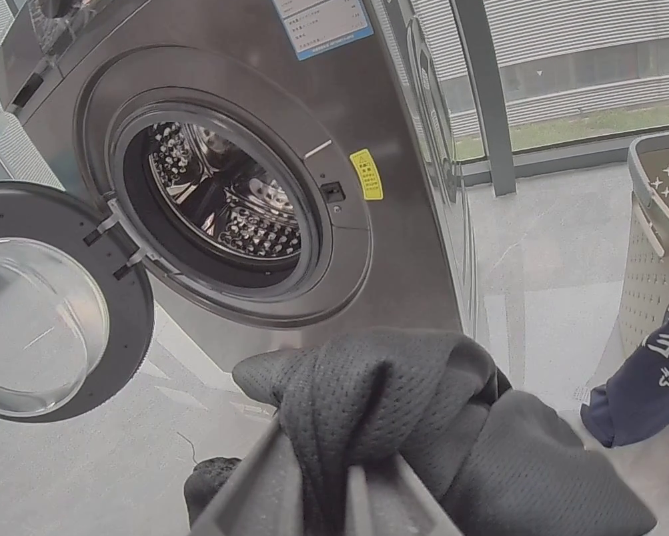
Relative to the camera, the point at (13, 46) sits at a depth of 29.9 cm.
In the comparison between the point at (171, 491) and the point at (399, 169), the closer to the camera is the point at (399, 169).
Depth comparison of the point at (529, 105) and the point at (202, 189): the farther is the point at (529, 105).
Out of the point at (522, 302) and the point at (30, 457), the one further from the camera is the point at (30, 457).
